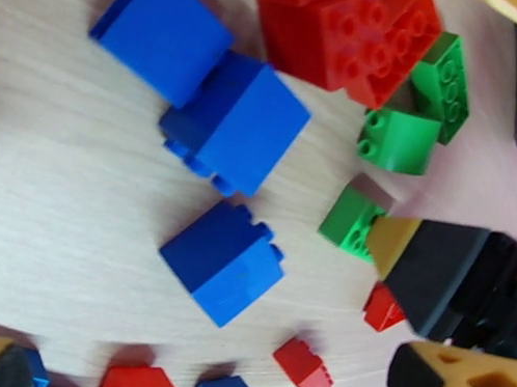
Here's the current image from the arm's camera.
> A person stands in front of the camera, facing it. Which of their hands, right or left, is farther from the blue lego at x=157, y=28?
left
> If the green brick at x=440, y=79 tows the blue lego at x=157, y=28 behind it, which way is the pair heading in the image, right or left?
right
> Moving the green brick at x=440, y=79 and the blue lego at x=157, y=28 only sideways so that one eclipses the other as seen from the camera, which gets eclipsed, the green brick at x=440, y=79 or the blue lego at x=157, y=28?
the green brick
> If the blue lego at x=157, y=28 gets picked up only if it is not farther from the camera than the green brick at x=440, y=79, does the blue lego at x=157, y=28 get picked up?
yes
